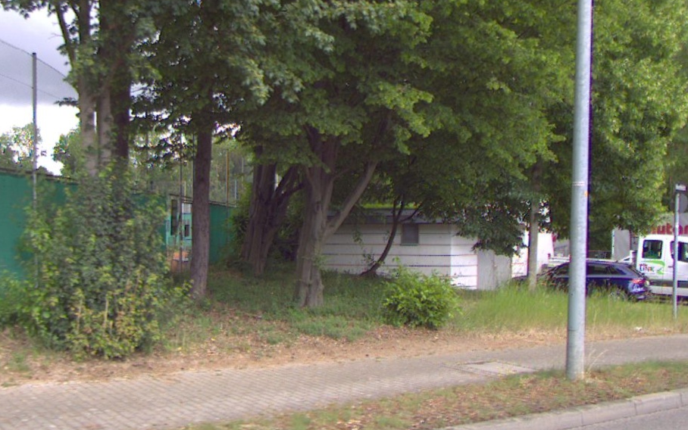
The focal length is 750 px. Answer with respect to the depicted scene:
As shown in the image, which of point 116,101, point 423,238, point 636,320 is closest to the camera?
point 116,101

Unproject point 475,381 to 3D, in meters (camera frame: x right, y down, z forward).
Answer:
(1.39, 1.74, 8.39)

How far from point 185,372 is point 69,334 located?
4.25 ft

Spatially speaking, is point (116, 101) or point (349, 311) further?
point (349, 311)

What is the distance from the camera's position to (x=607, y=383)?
8706mm

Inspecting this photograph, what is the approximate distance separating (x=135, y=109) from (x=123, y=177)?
2369 millimetres

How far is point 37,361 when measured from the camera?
719cm

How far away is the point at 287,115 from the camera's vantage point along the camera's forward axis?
943cm

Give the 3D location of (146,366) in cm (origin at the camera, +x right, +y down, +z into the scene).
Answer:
(-212, 157, 775)

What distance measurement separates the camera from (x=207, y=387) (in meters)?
6.93

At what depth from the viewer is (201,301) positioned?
38.2 feet

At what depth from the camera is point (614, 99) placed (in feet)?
54.7

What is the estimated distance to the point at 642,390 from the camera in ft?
28.5

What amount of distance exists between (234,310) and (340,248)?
652 inches

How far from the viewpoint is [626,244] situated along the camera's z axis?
2878cm

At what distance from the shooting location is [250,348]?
9.04m

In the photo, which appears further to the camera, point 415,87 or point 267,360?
point 415,87

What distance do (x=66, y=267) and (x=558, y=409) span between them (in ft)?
16.5

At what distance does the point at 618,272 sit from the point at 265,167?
12315 mm

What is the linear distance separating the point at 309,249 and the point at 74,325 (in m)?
5.88

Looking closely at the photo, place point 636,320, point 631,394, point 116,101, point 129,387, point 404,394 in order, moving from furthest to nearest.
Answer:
point 636,320 → point 116,101 → point 631,394 → point 404,394 → point 129,387

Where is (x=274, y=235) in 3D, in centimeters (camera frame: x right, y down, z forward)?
(-219, 61, 2321)

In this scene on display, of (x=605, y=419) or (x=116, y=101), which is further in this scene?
(x=116, y=101)
